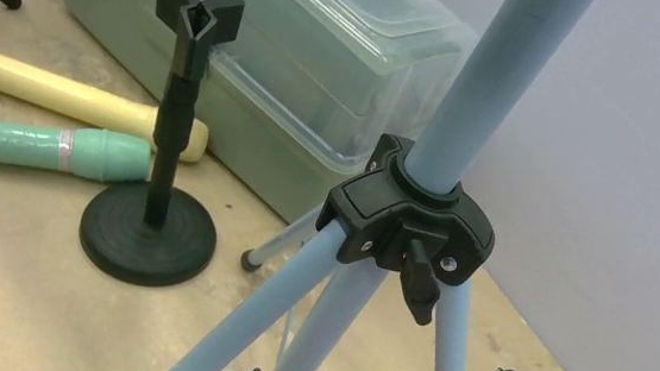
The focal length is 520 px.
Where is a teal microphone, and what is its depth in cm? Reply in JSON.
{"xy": [99, 155], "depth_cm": 44.0}
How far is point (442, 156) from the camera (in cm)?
16.1
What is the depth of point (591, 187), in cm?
53.7
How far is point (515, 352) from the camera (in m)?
0.575
